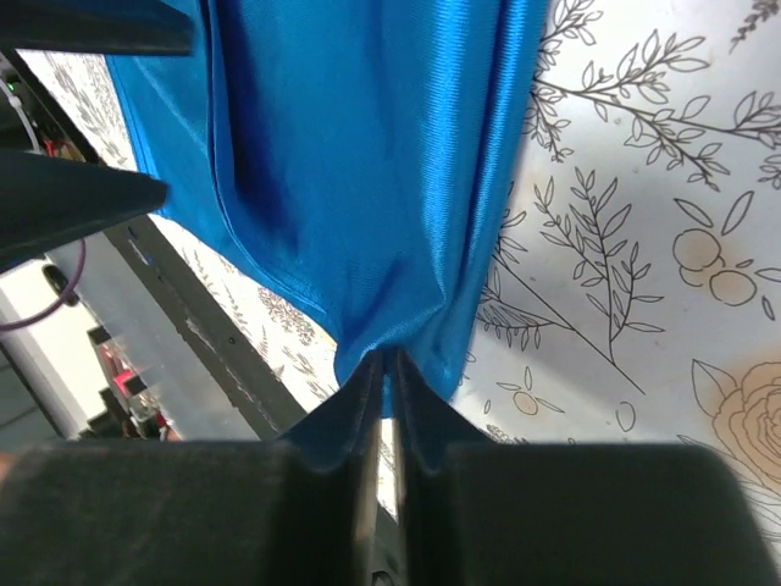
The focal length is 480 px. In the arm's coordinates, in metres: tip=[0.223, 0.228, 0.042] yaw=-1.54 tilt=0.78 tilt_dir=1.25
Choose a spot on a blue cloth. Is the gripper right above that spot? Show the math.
Blue cloth: at (332, 141)
Going straight down, the gripper lands at: (386, 360)
Offset right in the image ≈ -0.045 m
Offset up in the image ≈ 0.052 m
Image right, in the arm's axes = (cos(yaw), sin(yaw)) = (cos(-1.54), sin(-1.54)) = (0.031, -1.000)
Image up, in the arm's axes = (-sin(yaw), cos(yaw)) = (1.000, 0.031)
Move = offset right × image right + offset up × image up = -0.045 × (0.031, -1.000) + 0.052 × (1.000, 0.031) = (0.051, 0.047) m
New position = tip + move = (0.223, 0.228) + (0.051, 0.047) = (0.274, 0.275) m
Length of the move = √(0.051² + 0.047²) = 0.069 m
Lined up (within 0.02 m)? 0.069 ≥ 0.02, so no
